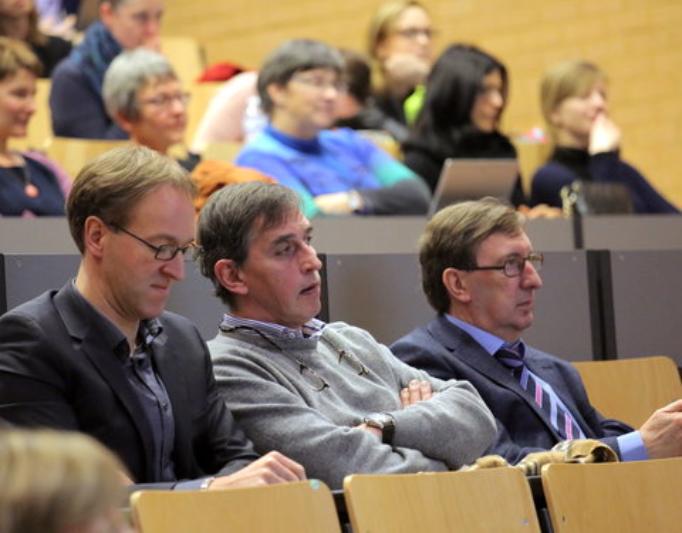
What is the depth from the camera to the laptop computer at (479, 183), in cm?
815.2
